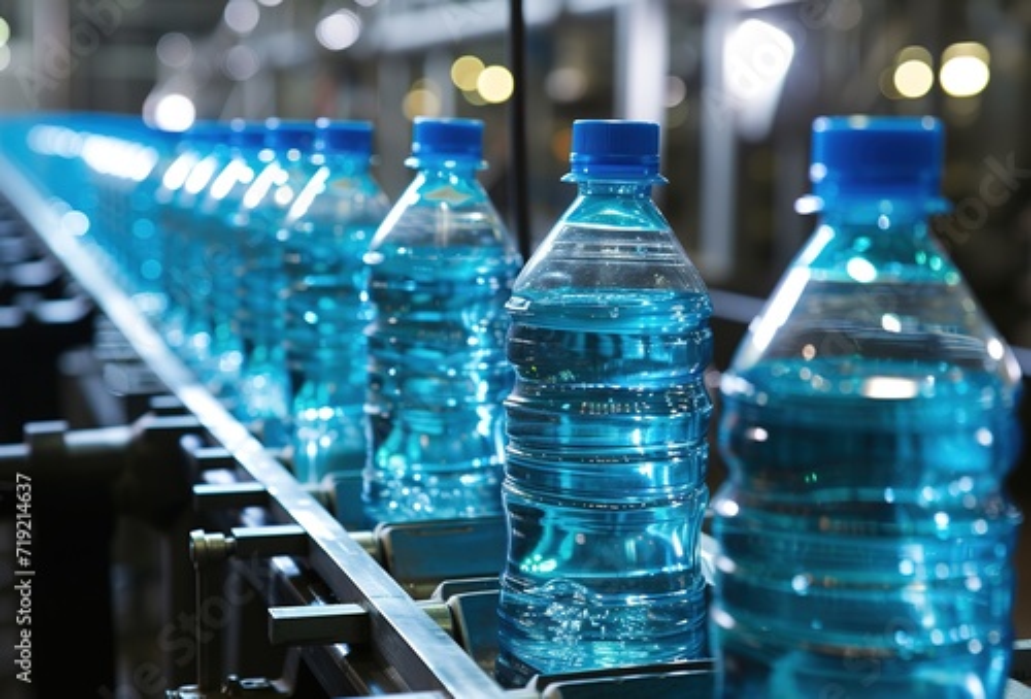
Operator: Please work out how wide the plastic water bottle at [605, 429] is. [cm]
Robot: Just about 6.3 centimetres.
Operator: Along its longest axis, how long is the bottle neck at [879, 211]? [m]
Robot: Approximately 0.036 metres.
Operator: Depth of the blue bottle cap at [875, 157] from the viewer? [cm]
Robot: The blue bottle cap at [875, 157] sits about 57.9 centimetres away.
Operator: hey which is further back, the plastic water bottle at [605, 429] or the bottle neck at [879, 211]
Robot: The plastic water bottle is further away.
